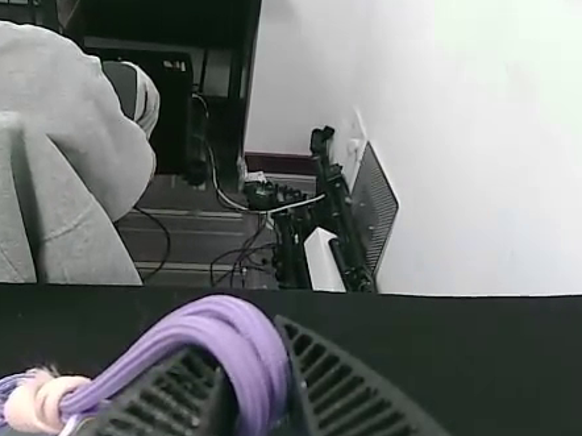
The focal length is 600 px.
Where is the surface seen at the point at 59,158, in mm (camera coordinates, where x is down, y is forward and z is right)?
(-52, 526, -202)

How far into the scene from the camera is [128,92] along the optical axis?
3.483 ft

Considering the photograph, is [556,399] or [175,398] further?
[556,399]

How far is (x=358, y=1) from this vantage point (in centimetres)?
168.5

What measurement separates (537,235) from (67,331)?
589mm

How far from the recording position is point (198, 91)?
6.364 ft

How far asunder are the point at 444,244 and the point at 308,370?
99.3 cm

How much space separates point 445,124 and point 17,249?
0.783m

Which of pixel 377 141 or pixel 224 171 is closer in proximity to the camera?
pixel 377 141

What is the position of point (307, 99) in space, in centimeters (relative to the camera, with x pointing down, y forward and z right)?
(-37.3, 187.2, 5.2)

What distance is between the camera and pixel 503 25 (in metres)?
0.891

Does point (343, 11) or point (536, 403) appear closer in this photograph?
point (536, 403)

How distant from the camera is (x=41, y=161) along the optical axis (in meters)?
0.510

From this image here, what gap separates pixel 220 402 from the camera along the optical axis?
10.9 centimetres

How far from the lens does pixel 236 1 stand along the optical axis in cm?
176.7

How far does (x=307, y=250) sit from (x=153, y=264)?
0.444 m

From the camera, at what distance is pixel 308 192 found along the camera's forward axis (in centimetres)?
189.3

